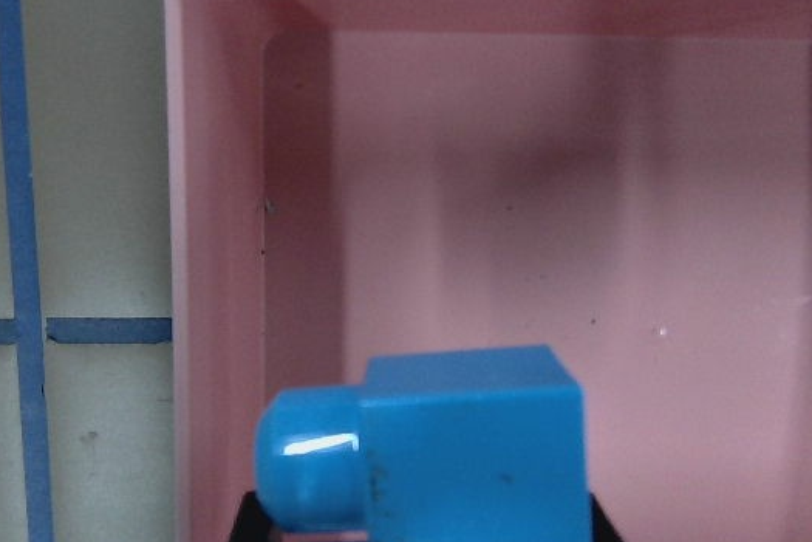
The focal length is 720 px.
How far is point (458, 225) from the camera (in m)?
0.278
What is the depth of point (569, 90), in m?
0.274
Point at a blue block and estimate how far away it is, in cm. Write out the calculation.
Location: (450, 457)
Edge pixels: (261, 502), (587, 488)
Size in pixels = √((587 - 261)² + (502 - 488)²) = 326 px
True size ≈ 6.1 cm
Distance = focal length · true size / size in pixels = 720 · 6.1 / 326 = 13.5 cm
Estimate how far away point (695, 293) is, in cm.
28.4
